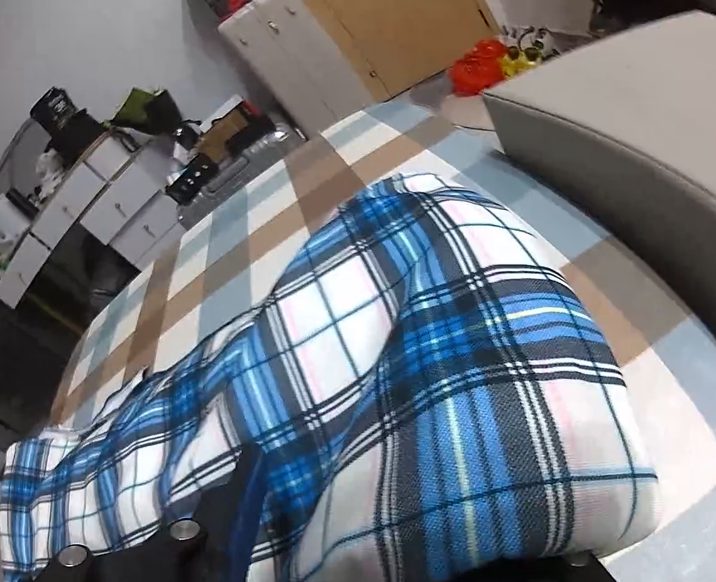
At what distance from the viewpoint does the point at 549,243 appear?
188mm

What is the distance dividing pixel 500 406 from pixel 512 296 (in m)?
0.039

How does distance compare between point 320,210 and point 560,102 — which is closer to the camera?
point 560,102

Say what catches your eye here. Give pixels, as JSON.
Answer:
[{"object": "grey bed board", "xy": [659, 158]}]

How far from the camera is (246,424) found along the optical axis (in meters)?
0.143

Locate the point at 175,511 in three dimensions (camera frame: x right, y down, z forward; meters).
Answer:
(-0.082, 0.097, 0.139)

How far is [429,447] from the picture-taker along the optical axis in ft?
0.285

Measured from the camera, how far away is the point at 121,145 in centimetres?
114.9

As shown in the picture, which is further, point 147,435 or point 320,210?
point 320,210

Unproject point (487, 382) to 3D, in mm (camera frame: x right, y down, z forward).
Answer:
(33, 22, 94)

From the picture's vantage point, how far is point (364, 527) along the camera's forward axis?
0.083 metres

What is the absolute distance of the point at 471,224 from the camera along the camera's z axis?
14.6 cm

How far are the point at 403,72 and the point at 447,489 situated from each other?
1890 millimetres

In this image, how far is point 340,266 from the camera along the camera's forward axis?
169 millimetres

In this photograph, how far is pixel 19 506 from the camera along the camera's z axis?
21.1 cm

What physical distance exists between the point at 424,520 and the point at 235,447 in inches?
3.62

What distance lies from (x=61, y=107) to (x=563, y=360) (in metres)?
1.537
